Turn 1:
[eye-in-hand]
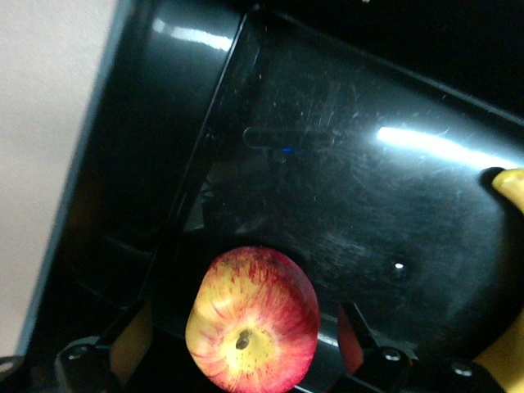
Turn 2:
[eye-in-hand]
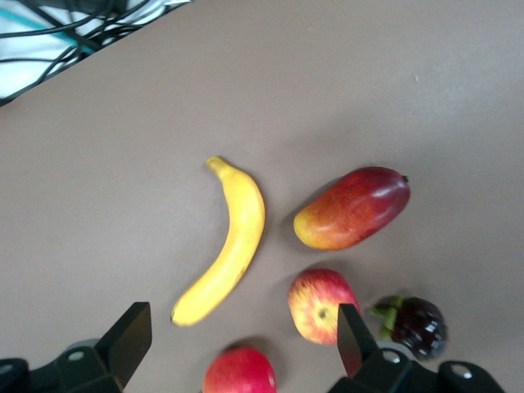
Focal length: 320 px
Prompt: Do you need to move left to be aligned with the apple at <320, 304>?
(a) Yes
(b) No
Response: (b)

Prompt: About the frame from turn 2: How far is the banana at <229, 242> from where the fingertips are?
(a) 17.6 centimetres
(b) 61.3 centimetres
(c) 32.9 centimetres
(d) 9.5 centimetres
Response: (a)

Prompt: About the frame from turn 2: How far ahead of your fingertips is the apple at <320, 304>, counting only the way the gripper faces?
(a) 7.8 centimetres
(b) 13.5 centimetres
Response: (b)

